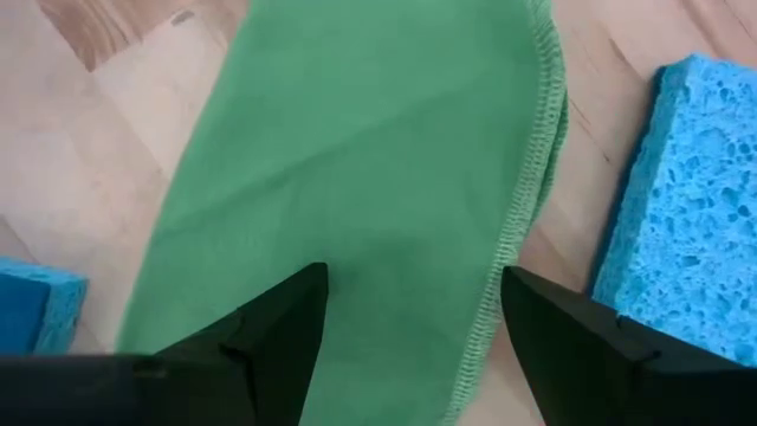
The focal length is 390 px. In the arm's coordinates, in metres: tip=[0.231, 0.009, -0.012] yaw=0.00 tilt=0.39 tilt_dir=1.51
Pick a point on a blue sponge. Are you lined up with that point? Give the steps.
Blue sponge: at (677, 277)
Where the gripper would land: (415, 279)
Error right in the picture: about 0.067 m
Error up in the picture: about 0.002 m
Picture right, in the arm's axes = (cos(yaw), sin(yaw)) = (cos(0.00), sin(0.00)) = (1.000, 0.000)
Picture up, in the arm's axes = (-sin(yaw), cos(yaw)) = (0.000, 1.000)
Move = error right * picture right + error up * picture up = 0.067 * (1.000, 0.000) + 0.002 * (0.000, 1.000) = (0.067, 0.002) m
Goal = tip + move = (0.231, 0.009) + (0.067, 0.002) = (0.298, 0.011) m
Distance to move = sqrt(0.067^2 + 0.002^2) = 0.067 m
Lined up (within 0.02 m)? 0.067 >= 0.02, so no
